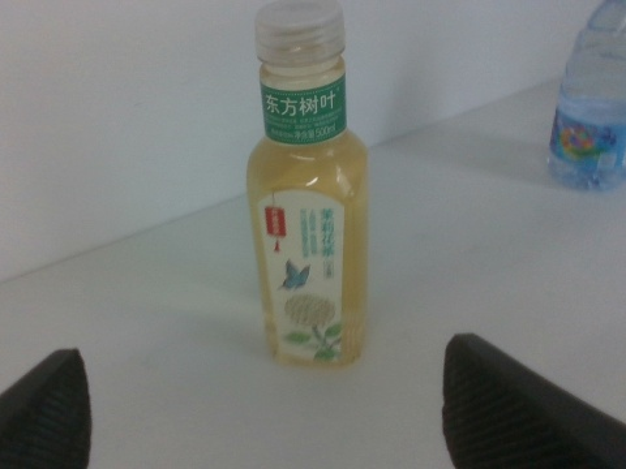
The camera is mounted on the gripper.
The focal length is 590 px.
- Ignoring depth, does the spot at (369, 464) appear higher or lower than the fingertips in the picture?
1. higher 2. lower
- 2
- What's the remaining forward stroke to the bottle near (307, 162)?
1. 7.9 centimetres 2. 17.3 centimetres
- 2
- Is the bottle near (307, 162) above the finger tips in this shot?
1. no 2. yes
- 2
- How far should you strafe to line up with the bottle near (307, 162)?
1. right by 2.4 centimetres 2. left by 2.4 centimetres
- 1
